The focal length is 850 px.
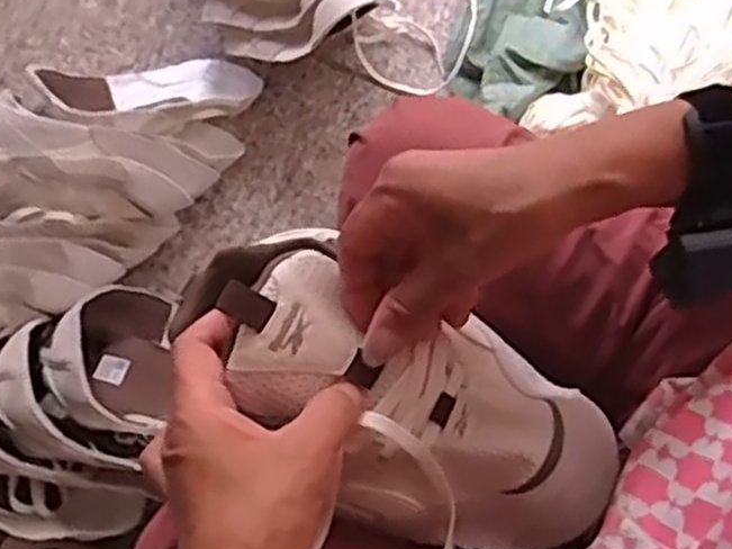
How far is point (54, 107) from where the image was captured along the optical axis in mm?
819

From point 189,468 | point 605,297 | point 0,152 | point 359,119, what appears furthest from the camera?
point 359,119

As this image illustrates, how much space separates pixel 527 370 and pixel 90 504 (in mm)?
543

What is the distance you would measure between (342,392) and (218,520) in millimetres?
84

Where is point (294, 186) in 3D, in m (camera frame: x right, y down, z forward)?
(-0.075, -0.095, 0.933)

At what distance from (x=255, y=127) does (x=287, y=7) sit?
0.16m

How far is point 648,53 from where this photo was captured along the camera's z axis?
0.82m

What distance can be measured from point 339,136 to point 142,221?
228 millimetres

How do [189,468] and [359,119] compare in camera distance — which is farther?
[359,119]

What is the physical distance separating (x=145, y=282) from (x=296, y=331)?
0.57 m

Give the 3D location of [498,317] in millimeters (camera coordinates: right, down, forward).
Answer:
(76, 25, 480)

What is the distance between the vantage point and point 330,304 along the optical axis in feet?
1.34

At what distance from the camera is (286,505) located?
343 millimetres

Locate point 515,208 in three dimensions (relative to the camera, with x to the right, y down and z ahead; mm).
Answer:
(63, -28, 355)

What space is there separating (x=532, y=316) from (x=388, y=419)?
0.375 ft

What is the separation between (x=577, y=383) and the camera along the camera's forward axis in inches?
18.58

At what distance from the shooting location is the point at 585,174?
0.35 m

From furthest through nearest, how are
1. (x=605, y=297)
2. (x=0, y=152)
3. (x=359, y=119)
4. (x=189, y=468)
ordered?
(x=359, y=119)
(x=0, y=152)
(x=605, y=297)
(x=189, y=468)

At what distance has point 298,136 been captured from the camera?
3.108ft

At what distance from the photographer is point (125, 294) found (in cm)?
89.1

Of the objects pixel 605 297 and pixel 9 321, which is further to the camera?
pixel 9 321

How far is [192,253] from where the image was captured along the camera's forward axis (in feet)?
3.03

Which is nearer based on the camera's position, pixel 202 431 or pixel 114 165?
pixel 202 431
